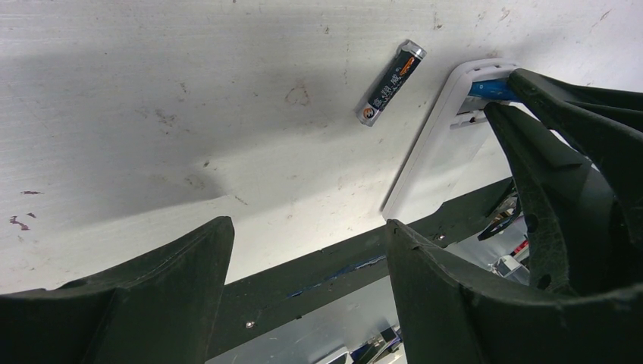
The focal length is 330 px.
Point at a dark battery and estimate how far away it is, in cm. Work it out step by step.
Position in the image: (412, 53)
Edge pixels: (360, 121), (417, 45)
Size in the image = sqrt((417 - 360)^2 + (121 - 45)^2) = 95 px
Actual size: about 4.1 cm
Depth = focal length * actual size / size in the image = 330 * 4.1 / 95 = 14.2 cm
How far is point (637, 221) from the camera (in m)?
0.104
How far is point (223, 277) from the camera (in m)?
0.136
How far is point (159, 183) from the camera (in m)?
0.137
